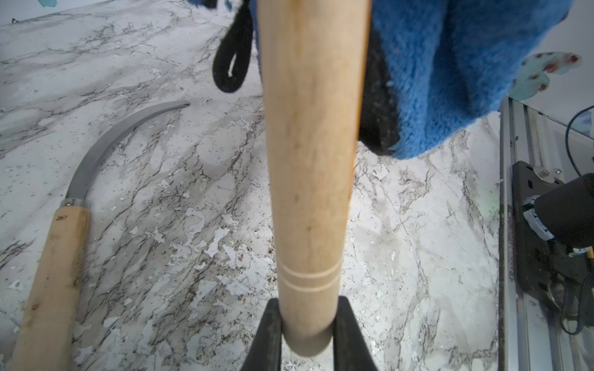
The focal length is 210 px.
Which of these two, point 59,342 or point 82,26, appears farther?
point 82,26

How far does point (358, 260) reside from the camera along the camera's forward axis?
0.665 ft

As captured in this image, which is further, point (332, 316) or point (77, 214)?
point (77, 214)

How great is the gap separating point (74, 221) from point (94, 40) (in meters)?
0.299

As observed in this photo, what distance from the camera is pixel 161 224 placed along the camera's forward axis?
0.625 feet

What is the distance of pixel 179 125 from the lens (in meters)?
0.252

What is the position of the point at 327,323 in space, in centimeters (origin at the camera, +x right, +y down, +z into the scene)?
(1.0, 4.5, 7.4)

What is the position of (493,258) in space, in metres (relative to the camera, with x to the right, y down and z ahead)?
(0.214, 0.072, 0.230)

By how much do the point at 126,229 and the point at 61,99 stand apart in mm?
193

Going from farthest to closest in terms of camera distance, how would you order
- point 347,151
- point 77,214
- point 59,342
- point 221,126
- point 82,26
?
point 82,26 > point 221,126 > point 77,214 > point 59,342 > point 347,151

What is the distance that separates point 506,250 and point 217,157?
0.345 meters

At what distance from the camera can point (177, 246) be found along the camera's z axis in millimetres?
183

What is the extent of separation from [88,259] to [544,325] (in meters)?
0.413

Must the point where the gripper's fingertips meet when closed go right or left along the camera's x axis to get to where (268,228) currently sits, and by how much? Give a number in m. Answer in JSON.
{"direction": "left", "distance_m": 0.031}

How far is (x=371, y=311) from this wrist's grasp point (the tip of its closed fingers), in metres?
0.117

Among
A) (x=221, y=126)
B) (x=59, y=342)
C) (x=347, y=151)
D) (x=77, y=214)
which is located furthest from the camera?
(x=221, y=126)

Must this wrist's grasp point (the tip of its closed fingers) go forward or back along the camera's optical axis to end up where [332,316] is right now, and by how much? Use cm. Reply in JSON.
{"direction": "back", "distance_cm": 2.0}

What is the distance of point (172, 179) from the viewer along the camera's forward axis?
215mm

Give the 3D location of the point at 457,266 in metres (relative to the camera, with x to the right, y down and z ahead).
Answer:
(0.165, 0.076, 0.218)

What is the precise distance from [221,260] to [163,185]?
0.314 ft

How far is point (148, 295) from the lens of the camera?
16.2cm

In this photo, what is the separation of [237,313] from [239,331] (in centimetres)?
1.2

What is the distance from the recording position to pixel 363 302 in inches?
7.24

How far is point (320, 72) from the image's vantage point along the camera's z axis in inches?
1.53

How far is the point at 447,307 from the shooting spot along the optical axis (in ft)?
0.637

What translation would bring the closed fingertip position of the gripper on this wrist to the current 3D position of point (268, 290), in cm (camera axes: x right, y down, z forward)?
(-2.7, 3.0, 8.1)

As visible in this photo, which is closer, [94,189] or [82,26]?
[94,189]
